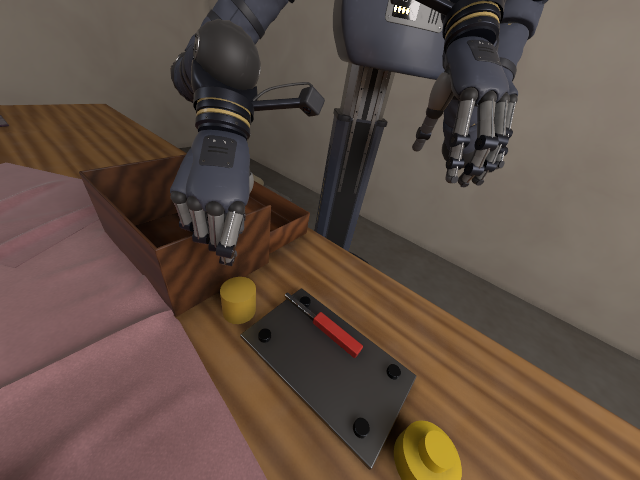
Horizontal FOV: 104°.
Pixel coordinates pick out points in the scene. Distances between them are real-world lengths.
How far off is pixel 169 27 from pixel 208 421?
3.027 metres

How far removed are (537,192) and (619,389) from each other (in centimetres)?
102.1

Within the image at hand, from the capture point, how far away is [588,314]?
1433 mm

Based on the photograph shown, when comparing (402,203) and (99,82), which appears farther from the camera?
(99,82)

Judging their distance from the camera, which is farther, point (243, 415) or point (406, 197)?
point (406, 197)

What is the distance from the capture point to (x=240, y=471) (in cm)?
25.0

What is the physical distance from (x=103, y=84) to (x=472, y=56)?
2802 millimetres

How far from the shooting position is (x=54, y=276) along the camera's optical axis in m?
0.391

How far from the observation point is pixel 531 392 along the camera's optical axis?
36.4 centimetres

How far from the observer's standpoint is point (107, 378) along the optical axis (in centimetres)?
29.6

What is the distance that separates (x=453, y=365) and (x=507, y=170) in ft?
4.778

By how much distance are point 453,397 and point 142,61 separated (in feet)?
9.933

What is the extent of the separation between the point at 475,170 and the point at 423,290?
139.5cm

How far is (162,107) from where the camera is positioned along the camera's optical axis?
242.1 centimetres

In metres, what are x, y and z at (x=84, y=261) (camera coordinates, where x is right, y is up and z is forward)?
(-0.396, -0.036, 0.423)

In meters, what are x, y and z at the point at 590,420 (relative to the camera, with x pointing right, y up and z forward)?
(0.371, -0.247, 0.345)

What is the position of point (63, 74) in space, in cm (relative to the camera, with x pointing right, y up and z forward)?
(-188.1, 121.4, 184.6)

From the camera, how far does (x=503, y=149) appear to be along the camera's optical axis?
0.292 m

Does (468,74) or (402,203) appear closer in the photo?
(468,74)

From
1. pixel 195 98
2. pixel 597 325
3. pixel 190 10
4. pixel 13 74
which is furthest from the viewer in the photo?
pixel 190 10

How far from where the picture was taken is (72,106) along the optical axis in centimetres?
105.7

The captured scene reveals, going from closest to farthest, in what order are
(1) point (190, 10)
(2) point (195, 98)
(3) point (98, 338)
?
(2) point (195, 98), (3) point (98, 338), (1) point (190, 10)

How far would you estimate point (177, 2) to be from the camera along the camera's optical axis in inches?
84.27
